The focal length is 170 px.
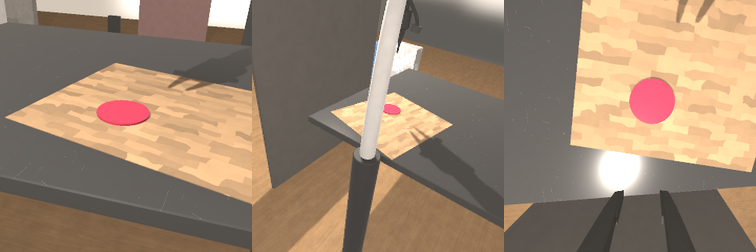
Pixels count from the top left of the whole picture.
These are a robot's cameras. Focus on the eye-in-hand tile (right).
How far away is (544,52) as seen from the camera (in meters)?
0.337

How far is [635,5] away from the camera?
11.64 inches

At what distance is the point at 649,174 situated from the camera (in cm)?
37.1

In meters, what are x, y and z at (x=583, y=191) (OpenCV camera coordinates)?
(-0.099, 0.144, 0.398)

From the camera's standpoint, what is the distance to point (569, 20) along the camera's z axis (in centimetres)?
31.8

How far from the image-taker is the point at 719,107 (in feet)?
1.044

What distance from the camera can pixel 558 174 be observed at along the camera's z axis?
39.5cm

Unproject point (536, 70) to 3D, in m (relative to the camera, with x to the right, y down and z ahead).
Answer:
(-0.177, -0.108, 0.348)

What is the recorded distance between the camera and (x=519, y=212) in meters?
1.245

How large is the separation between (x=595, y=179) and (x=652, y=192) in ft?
0.431

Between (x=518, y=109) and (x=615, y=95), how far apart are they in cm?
19.8

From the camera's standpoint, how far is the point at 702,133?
1.098 ft
